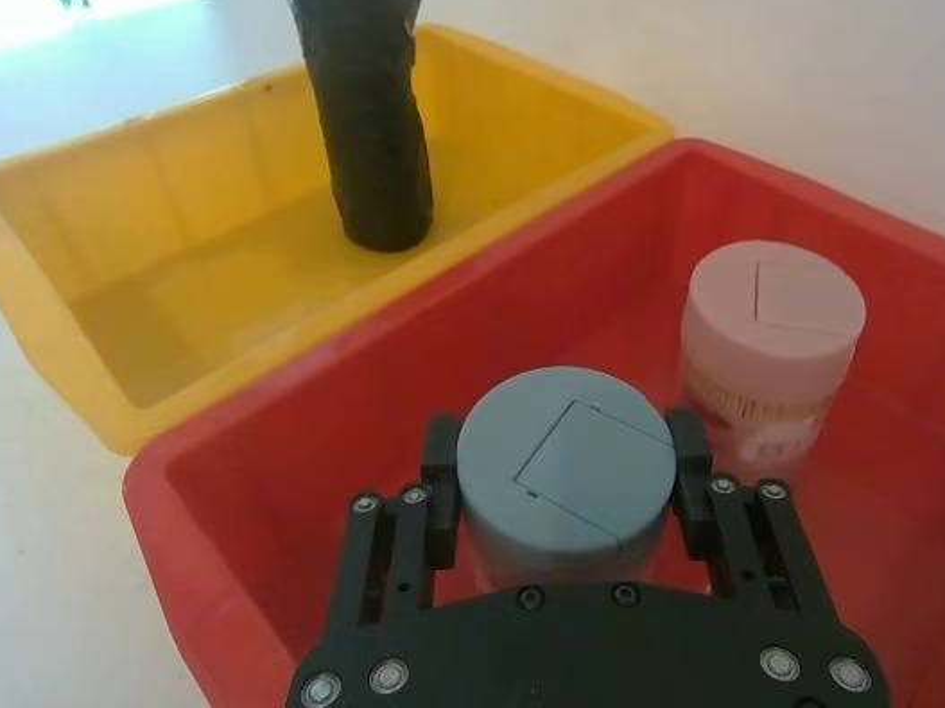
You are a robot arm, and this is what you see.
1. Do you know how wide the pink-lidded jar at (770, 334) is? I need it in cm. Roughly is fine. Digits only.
4
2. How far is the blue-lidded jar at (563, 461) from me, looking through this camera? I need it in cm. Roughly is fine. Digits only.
16
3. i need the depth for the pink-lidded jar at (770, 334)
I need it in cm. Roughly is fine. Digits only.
19
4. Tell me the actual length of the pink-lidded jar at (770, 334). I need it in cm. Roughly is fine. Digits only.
7
